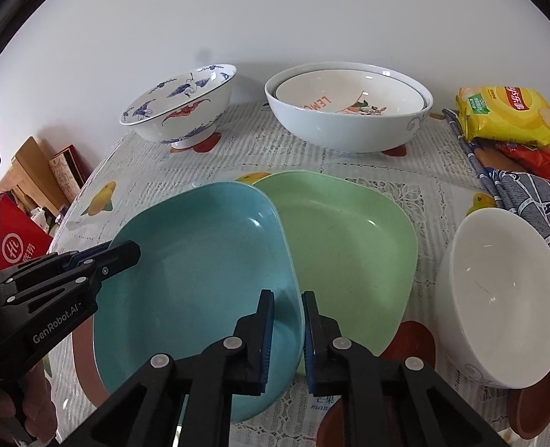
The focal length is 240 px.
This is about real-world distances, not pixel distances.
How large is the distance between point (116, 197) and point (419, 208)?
37.1 centimetres

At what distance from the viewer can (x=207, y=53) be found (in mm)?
316

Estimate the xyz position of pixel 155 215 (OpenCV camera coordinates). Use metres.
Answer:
(-0.090, -0.007, 0.162)

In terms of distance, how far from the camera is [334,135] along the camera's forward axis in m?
0.201

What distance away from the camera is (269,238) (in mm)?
145

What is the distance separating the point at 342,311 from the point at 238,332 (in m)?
0.092

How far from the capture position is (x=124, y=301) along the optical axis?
142mm

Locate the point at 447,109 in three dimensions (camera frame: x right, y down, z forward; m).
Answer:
(0.274, -0.191, 0.274)

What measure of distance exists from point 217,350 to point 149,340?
0.326ft

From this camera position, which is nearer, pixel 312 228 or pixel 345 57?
pixel 312 228

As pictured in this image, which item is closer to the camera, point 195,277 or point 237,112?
point 195,277

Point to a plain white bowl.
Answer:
(505,299)

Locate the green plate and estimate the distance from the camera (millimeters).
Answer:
[348,257], 175 millimeters

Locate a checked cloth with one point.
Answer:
(543, 207)

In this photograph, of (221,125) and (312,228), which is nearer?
(312,228)

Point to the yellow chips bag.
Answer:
(509, 115)

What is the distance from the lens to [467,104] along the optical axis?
0.675ft

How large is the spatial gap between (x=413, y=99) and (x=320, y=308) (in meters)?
0.264

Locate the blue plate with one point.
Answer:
(198, 284)

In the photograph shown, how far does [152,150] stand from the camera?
337 mm

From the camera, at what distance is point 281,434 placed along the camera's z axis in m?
0.106

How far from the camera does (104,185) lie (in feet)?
1.010
